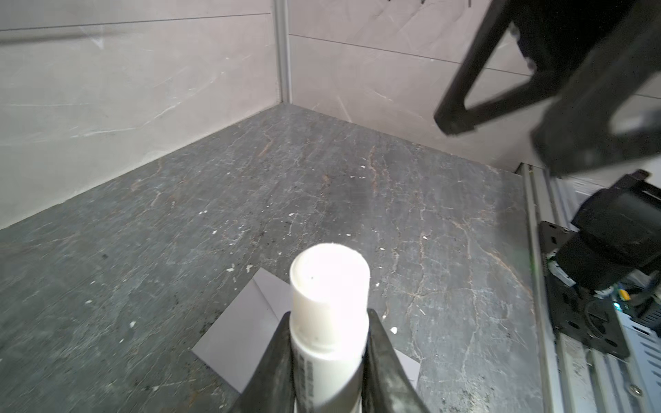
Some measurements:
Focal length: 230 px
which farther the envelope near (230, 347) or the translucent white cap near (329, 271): the envelope
